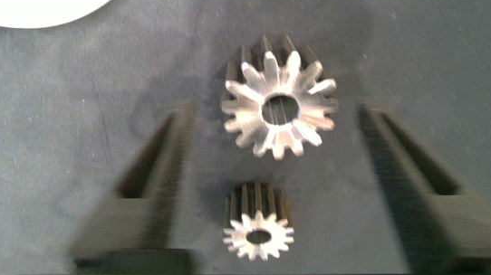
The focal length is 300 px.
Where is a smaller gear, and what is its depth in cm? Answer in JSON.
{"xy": [258, 235], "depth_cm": 17.6}
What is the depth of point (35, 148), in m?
0.17
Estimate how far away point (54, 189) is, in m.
0.18
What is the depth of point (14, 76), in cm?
14.7
